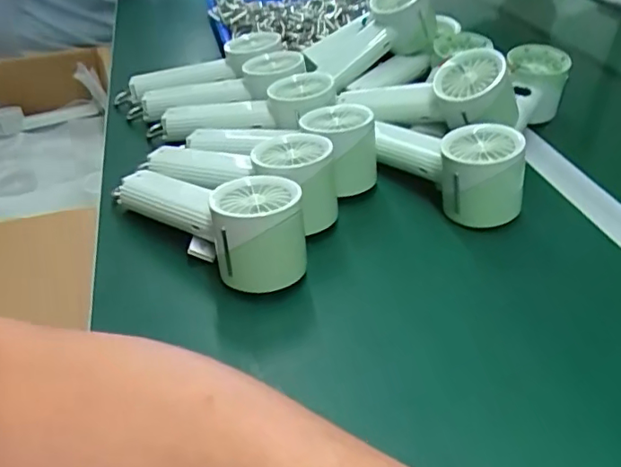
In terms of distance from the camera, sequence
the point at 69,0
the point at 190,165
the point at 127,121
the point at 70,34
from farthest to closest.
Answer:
the point at 70,34 > the point at 69,0 > the point at 127,121 > the point at 190,165

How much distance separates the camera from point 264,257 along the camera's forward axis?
0.361 m

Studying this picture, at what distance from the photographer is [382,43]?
1.986 feet

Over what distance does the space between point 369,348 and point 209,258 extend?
0.440ft

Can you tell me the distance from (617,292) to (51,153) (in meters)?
0.745

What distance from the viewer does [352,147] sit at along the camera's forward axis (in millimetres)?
442

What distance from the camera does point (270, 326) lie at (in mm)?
367

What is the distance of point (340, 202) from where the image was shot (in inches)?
18.19

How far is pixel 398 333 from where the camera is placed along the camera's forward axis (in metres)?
0.408

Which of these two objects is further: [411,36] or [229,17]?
[229,17]

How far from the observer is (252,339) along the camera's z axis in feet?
1.202

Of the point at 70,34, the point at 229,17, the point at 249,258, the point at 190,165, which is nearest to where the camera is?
the point at 249,258

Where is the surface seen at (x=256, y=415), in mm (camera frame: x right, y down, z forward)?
(-22, 74, 224)

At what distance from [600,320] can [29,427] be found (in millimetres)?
368

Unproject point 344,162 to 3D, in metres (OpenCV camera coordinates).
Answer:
(0.027, -0.057, 0.444)

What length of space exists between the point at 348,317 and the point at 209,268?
108mm

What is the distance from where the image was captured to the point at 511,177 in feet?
1.398

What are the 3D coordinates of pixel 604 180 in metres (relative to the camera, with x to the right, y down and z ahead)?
(0.586, -0.105, 1.102)

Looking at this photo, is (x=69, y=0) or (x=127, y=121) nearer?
(x=127, y=121)

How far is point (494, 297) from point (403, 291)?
0.231 ft

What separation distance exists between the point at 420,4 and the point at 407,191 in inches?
9.18

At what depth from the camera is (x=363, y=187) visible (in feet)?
1.570

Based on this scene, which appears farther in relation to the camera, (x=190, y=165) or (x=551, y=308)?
(x=190, y=165)
